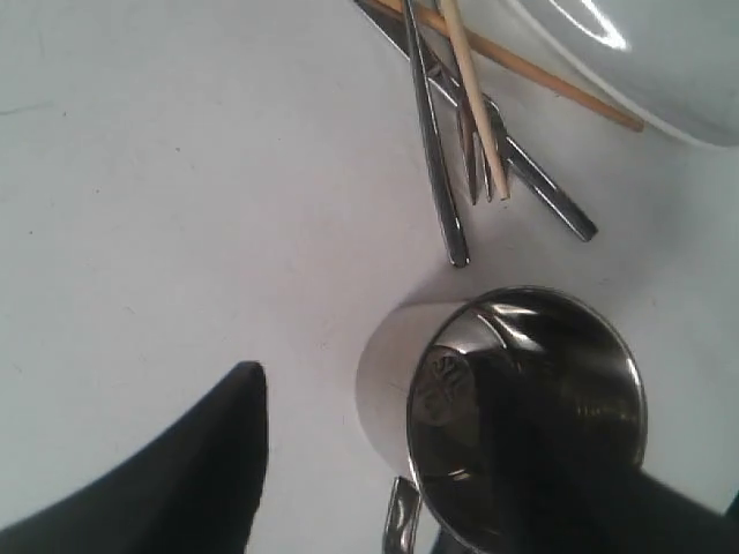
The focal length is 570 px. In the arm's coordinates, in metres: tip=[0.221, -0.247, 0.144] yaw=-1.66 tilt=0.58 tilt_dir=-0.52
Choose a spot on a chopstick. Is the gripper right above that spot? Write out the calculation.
Chopstick: at (468, 81)
Where the gripper would land: (295, 373)
Offset right in the picture ≈ 0.071 m
Offset up in the picture ≈ 0.129 m
Picture right, in the arm's axes = (cos(yaw), sin(yaw)) = (cos(-1.66), sin(-1.66)) = (-0.089, -0.996)
Picture up, in the arm's axes = (-sin(yaw), cos(yaw)) = (0.996, -0.089)
Move = offset right · picture right + offset up · picture up = 0.071 · (-0.089, -0.996) + 0.129 · (0.996, -0.089) = (0.122, -0.082) m
Target = tip + move = (0.221, -0.247) + (0.122, -0.082) = (0.343, -0.329) m
Distance to move = √(0.122² + (-0.082)²) = 0.147 m
Lined up (within 0.02 m)? 0.147 ≥ 0.02, so no
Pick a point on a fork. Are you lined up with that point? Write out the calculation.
Fork: at (470, 165)
Where the gripper would land: (295, 373)
Offset right in the picture ≈ 0.077 m
Offset up in the picture ≈ 0.094 m
Picture right, in the arm's axes = (cos(yaw), sin(yaw)) = (cos(-1.66), sin(-1.66)) = (-0.089, -0.996)
Picture up, in the arm's axes = (-sin(yaw), cos(yaw)) = (0.996, -0.089)
Move = offset right · picture right + offset up · picture up = 0.077 · (-0.089, -0.996) + 0.094 · (0.996, -0.089) = (0.087, -0.085) m
Target = tip + move = (0.221, -0.247) + (0.087, -0.085) = (0.308, -0.332) m
Distance to move = √(0.087² + (-0.085)²) = 0.122 m
Lined up (within 0.02 m)? 0.122 ≥ 0.02, so no
